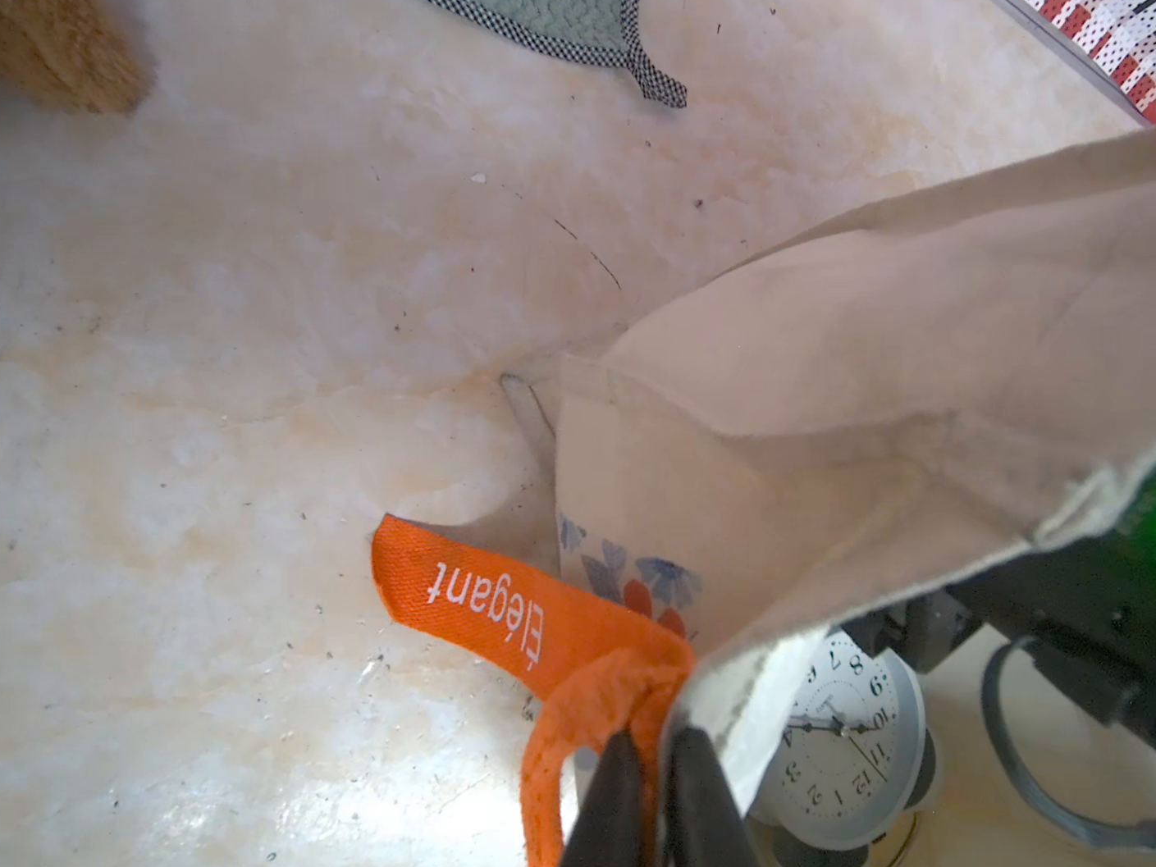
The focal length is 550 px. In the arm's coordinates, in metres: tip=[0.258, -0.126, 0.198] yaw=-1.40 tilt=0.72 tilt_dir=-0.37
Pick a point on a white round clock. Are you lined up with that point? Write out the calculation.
White round clock: pixel (846, 748)
Spot straight below the gripper: (653, 761)
Error right in the picture ≈ 0.177 m
Error up in the picture ≈ -0.070 m, ignoring height (the point only appears above the landing spot because of the viewpoint)
Picture right, in the arm's axes = (cos(yaw), sin(yaw)) = (cos(-1.40), sin(-1.40)) = (0.170, -0.985)
Picture up, in the arm's axes = (-sin(yaw), cos(yaw)) = (0.985, 0.170)
Move = error right · picture right + error up · picture up = 0.177 · (0.170, -0.985) + (-0.070) · (0.985, 0.170) = (-0.039, -0.186) m
New position = tip + move = (0.258, -0.126) + (-0.039, -0.186) = (0.219, -0.312) m
Length of the move = √((-0.039)² + (-0.186)²) = 0.190 m
Lined up (within 0.02 m)? 0.190 ≥ 0.02, so no
